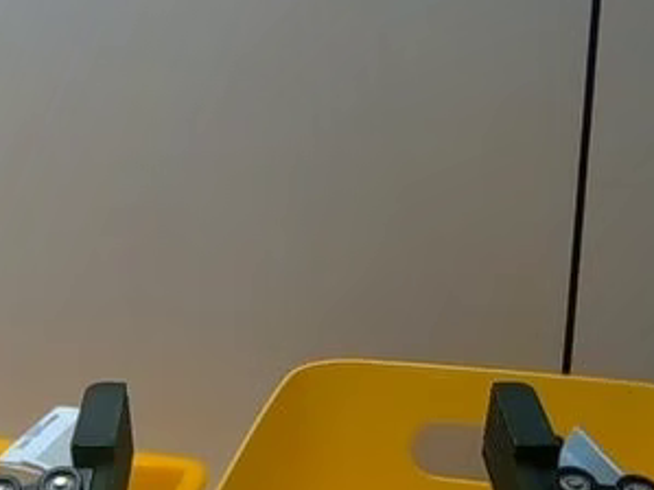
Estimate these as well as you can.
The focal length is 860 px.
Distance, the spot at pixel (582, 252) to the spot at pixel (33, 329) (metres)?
That's roughly 0.308 m.

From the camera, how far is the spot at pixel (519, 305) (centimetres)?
Around 45.9 cm.

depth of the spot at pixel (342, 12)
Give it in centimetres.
It's roughly 43.9 cm from the lens.

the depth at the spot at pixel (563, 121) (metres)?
Depth: 0.439 m.

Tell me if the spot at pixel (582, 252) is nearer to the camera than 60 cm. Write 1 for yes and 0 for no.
1

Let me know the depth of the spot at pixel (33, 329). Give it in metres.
Close to 0.492 m.

